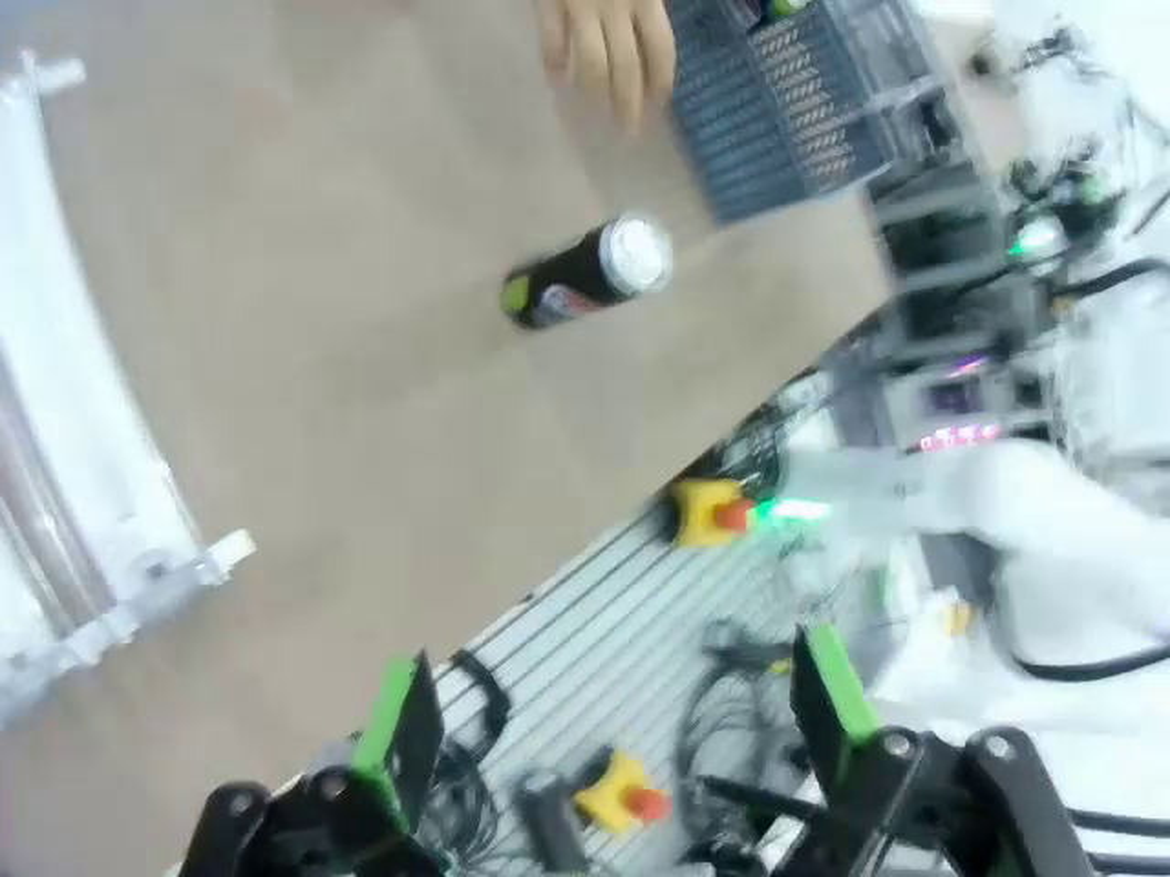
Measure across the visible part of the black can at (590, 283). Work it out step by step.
True span ~ 4.9 cm
Endpoints: (573, 246), (602, 309)
Span in the image = sqrt((602 - 573)**2 + (309 - 246)**2) = 69 px
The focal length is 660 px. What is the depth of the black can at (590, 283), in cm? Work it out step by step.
Distance from the camera = focal length * true span / span in the image = 660 * 4.9 / 69 = 46.9 cm
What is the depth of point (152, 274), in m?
0.357
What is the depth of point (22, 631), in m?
0.288
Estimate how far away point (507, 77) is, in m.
0.518
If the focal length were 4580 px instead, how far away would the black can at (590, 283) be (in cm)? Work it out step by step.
Distance from the camera = focal length * true span / span in the image = 4580 * 4.9 / 69 = 325.2 cm
